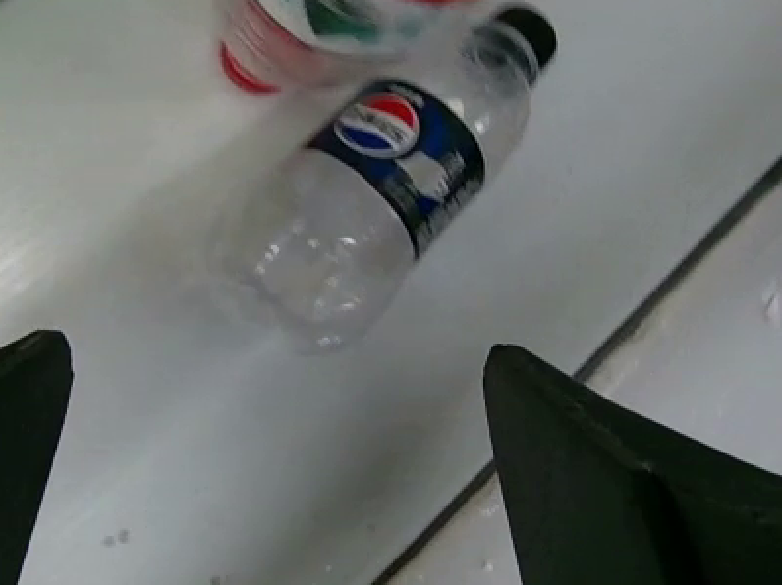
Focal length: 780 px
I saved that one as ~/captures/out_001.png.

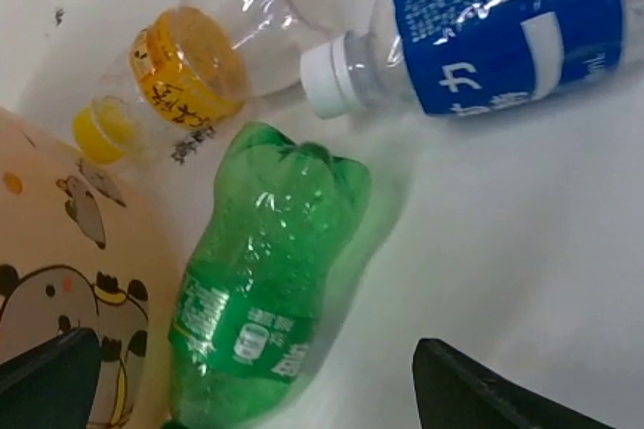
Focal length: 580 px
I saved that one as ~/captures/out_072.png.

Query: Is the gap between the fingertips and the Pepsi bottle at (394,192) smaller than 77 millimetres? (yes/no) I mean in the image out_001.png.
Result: no
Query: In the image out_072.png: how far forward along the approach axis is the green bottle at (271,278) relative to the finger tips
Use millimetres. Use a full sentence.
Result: The remaining forward travel before the fingers are even with the green bottle at (271,278) is 61 millimetres.
